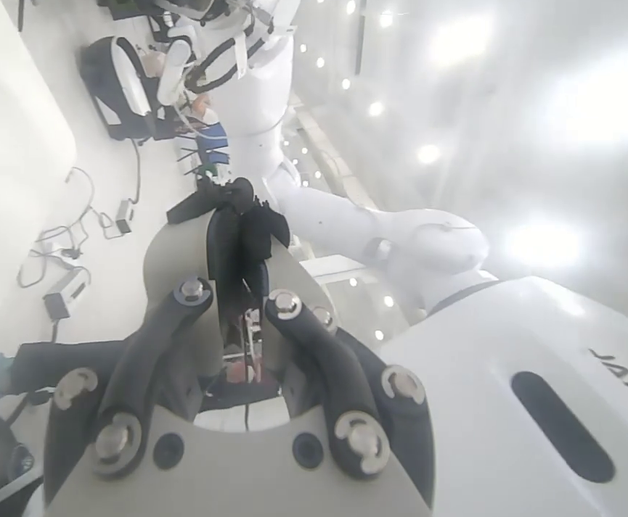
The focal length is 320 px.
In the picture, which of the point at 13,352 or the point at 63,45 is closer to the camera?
the point at 13,352

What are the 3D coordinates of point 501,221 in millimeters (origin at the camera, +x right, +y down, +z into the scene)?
(2176, -506, 4486)

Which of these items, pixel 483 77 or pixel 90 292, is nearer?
pixel 90 292

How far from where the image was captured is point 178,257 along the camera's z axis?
0.10 metres

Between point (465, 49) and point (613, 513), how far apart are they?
4927mm

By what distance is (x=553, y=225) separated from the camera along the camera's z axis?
4.05m

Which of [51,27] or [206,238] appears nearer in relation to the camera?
[206,238]

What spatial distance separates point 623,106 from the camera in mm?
3265

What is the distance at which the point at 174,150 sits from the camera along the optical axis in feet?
12.92

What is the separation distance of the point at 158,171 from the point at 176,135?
21.07 inches

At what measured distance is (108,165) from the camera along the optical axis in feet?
6.63

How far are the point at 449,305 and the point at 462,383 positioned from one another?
0.10 metres

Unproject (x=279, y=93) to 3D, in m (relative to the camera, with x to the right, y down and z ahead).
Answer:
(-0.046, -0.215, 0.395)

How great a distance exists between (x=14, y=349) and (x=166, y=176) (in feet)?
9.09

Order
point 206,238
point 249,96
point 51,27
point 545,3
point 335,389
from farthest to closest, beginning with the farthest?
point 545,3 > point 51,27 > point 249,96 > point 206,238 > point 335,389

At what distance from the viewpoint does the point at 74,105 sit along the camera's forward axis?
1.65 meters

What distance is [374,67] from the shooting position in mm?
5288

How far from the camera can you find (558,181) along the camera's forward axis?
385.9cm

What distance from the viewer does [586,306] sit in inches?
14.33

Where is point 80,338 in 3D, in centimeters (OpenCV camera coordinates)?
(-119.4, 41.4, 149.8)

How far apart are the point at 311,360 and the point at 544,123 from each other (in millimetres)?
4551

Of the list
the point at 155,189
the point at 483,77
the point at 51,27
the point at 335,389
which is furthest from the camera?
the point at 483,77

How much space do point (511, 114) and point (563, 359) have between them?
14.588ft
